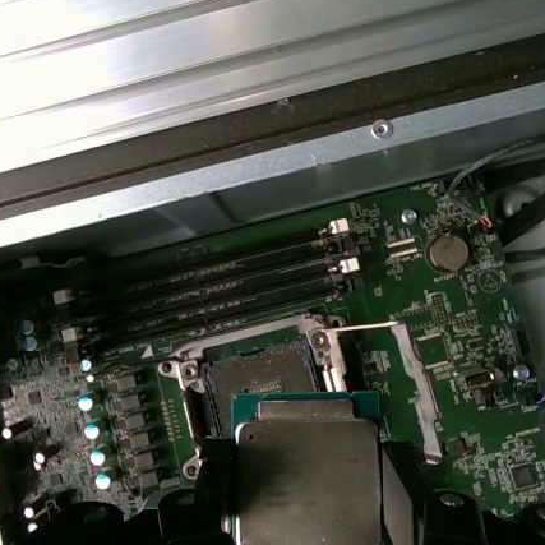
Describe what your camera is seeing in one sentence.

A gripper holds a CPU with a metal lid over a green motherboard, whose processor socket is open next to a row of memory slots, inside a metal chassis.

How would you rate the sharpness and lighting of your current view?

Slightly soft focus, uneven lighting with dark shadows

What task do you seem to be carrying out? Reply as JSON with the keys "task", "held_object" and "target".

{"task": "installing or removing a CPU", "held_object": "CPU", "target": "CPU socket on the motherboard"}

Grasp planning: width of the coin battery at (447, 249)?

Approx. 22 mm

